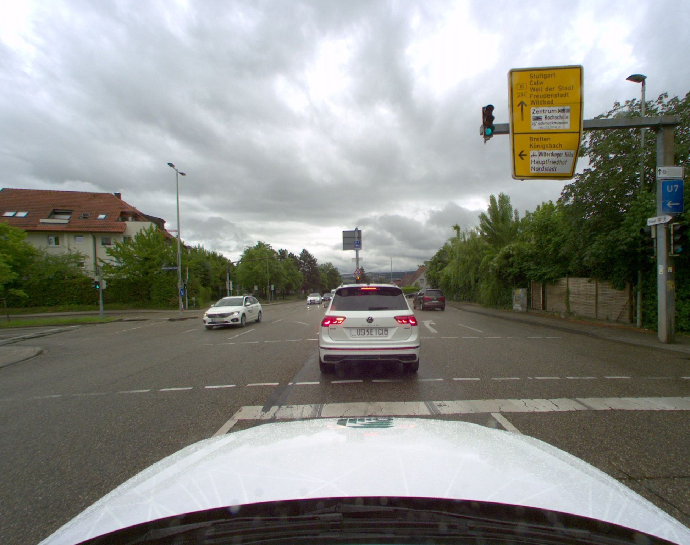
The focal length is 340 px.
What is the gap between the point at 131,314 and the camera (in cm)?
3179

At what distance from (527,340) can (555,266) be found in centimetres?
930

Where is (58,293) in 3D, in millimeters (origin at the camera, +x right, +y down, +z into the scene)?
(-27689, 2047, 34644)

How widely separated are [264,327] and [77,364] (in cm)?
749

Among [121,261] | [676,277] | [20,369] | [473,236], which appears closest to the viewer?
[20,369]

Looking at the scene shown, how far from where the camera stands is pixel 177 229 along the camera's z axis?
24.5m

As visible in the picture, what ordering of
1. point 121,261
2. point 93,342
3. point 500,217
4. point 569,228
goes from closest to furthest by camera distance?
point 93,342 → point 569,228 → point 500,217 → point 121,261

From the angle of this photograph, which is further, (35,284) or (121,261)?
(121,261)

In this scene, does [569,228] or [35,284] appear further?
[35,284]

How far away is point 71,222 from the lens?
4124cm

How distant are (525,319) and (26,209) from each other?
53.0 m

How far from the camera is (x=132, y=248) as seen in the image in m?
36.4

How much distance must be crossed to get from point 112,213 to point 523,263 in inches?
1810

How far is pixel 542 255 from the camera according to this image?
1828 cm

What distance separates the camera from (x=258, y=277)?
59975mm

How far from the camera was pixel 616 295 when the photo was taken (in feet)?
43.6

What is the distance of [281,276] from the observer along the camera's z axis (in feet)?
226

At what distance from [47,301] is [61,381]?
118 feet

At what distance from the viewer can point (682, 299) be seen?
10.8 meters

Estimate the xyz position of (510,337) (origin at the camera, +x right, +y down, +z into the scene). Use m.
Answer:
(5.25, 2.05, 10.57)

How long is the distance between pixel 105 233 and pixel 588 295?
153 feet

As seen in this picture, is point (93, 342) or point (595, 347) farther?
point (93, 342)

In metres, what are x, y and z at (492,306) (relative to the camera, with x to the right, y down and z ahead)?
(11.04, 2.54, 24.99)
